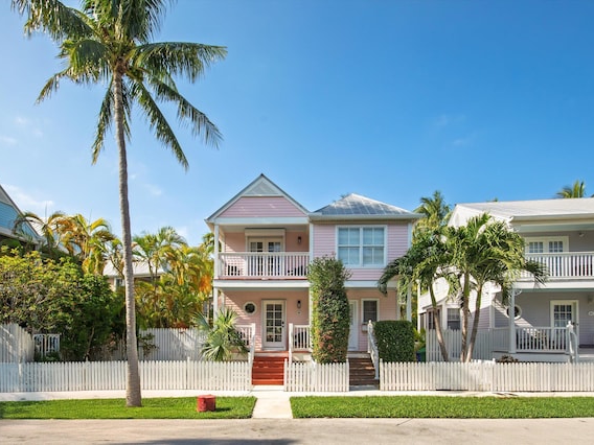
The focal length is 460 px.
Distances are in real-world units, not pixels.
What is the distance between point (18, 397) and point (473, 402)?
516 inches

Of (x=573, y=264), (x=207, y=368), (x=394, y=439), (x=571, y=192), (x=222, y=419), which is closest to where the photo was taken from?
(x=394, y=439)

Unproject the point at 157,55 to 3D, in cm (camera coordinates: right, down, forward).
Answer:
(-394, -471, 1316)

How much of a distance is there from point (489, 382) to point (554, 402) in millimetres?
2287

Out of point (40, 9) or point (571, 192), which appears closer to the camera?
point (40, 9)

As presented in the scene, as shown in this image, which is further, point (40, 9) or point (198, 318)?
point (198, 318)

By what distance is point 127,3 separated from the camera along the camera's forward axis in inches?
481

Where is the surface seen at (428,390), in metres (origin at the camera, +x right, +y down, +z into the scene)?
(4.22, 5.39, 14.66)

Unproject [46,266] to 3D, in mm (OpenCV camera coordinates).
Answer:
(-8615, 1534, 16144)

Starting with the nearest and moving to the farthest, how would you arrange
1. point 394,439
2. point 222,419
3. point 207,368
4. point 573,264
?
point 394,439, point 222,419, point 207,368, point 573,264

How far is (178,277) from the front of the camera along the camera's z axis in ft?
73.5

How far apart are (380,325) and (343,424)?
19.5 feet

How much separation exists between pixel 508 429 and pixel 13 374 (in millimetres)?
14144

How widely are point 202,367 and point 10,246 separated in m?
12.0

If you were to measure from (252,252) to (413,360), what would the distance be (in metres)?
8.51

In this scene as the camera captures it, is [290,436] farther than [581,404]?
No

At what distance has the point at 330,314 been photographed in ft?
49.0

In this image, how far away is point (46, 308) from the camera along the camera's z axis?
15667 mm

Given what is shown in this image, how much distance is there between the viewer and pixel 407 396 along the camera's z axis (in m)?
13.6

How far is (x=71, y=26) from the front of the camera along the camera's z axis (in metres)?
11.9

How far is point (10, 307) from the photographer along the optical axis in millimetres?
15506

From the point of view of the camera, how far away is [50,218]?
71.7 ft

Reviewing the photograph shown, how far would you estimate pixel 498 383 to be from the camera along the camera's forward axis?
14.6 metres
